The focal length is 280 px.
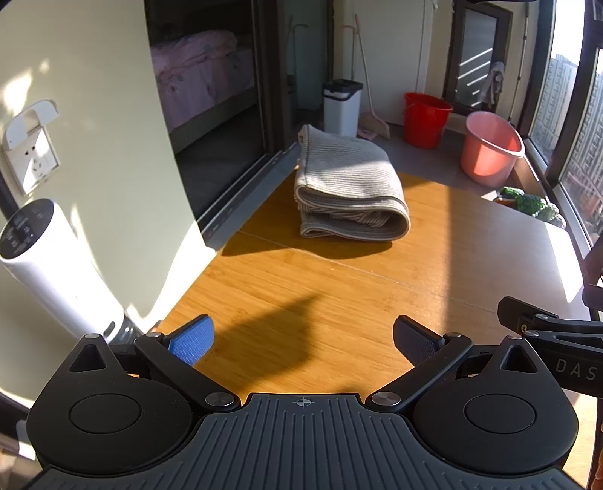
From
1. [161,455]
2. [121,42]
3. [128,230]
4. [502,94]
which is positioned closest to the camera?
[161,455]

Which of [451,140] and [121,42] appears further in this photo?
[451,140]

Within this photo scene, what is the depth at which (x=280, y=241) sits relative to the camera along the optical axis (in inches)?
14.54

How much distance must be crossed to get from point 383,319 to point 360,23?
1901mm

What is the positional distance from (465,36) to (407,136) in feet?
2.87

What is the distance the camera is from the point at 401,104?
1.69 metres

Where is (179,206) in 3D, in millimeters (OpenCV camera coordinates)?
(-342, -127, 728)

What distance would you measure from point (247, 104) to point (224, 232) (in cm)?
131.4

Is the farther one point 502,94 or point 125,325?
point 502,94

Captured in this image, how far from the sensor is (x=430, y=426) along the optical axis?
49mm

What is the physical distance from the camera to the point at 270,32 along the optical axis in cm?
95.7

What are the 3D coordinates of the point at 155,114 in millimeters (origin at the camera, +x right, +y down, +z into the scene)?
(-344, -321, 540)

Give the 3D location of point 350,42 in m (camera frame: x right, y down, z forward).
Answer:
(0.312, -1.372, 1.465)

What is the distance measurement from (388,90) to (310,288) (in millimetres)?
1837

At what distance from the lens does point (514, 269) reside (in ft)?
1.08

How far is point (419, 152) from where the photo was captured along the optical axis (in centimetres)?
156.5

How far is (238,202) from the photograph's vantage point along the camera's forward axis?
3.852ft

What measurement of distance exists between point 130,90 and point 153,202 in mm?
289

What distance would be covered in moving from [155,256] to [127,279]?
0.348 ft

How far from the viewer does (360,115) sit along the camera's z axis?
1699 mm

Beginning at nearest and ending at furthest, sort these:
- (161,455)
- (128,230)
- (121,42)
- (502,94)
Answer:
(161,455)
(121,42)
(128,230)
(502,94)

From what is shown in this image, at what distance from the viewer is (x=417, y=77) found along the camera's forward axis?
5.008 ft

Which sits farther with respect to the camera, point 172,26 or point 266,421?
point 172,26
